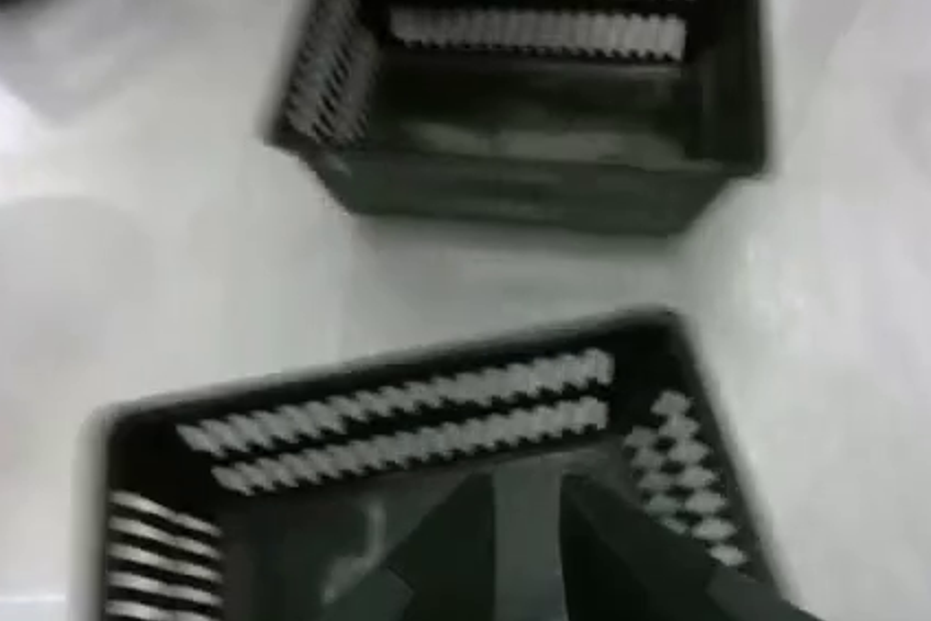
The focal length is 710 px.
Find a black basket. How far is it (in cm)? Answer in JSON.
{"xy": [541, 99], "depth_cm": 28.9}
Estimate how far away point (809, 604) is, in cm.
20.3
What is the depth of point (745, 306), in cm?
24.7
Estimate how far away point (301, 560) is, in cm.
21.4
